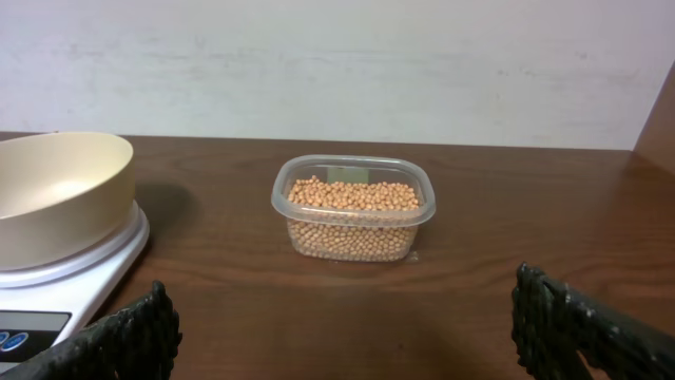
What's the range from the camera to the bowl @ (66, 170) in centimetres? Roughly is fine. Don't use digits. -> thirty-seven centimetres
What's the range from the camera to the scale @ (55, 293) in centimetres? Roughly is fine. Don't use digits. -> twenty-eight centimetres
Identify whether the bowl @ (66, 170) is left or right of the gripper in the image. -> left
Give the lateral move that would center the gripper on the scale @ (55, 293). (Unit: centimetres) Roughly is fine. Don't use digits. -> left twenty-three centimetres
